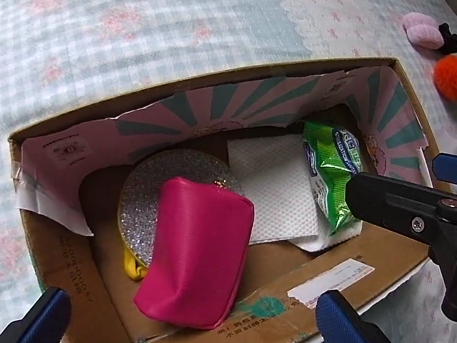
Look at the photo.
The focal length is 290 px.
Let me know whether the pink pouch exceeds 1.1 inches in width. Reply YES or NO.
YES

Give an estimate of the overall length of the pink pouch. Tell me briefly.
At its longest, the pink pouch measures roughly 3.9 inches.

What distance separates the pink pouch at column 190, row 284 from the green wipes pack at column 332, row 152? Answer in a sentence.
Measured point to point, the pink pouch at column 190, row 284 and the green wipes pack at column 332, row 152 are 6.4 inches apart.

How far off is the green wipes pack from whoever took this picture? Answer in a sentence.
Relative to the camera, the green wipes pack sits at a depth of 9.0 inches.

